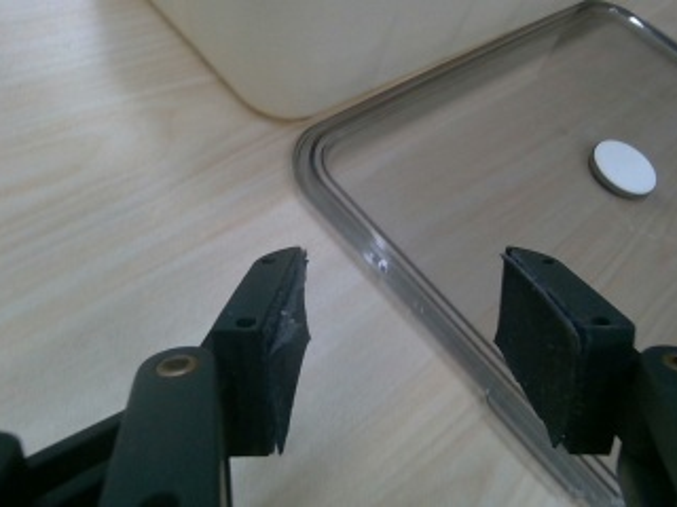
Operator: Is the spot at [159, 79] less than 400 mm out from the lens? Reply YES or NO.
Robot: YES
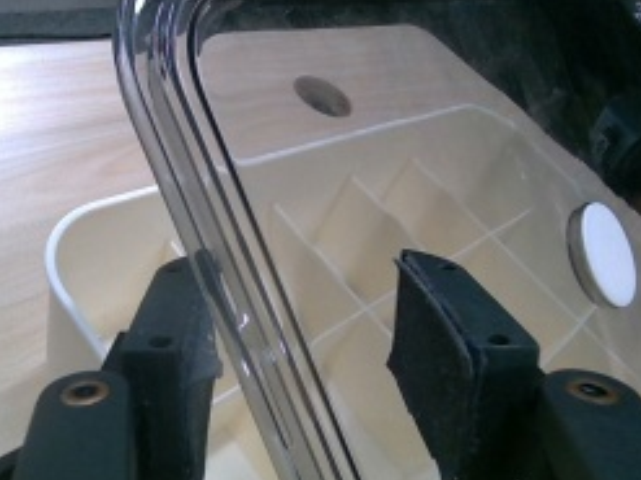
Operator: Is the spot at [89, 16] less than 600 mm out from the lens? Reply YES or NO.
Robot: NO
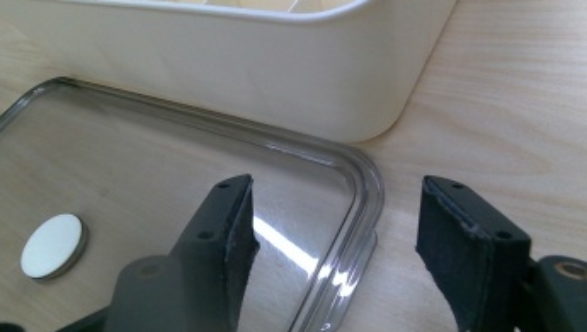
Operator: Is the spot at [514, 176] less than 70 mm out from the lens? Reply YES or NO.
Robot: NO
